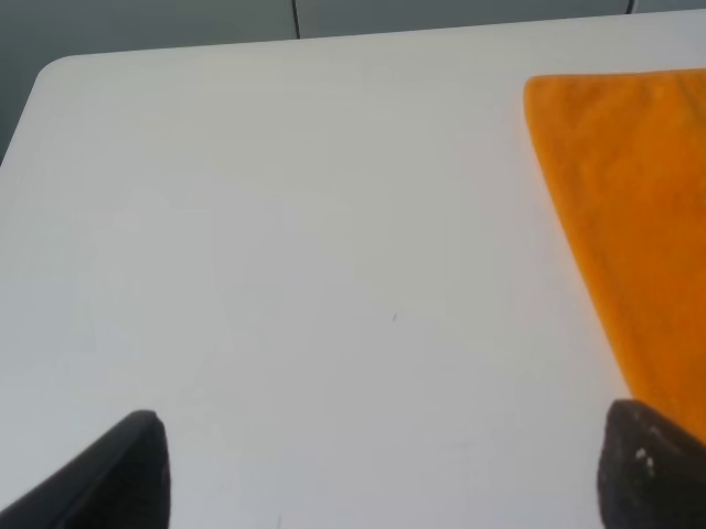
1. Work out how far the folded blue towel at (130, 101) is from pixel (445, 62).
I can't find the folded blue towel in this picture.
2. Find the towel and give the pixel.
(630, 198)
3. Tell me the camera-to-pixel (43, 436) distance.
Close to 40.7 centimeters.
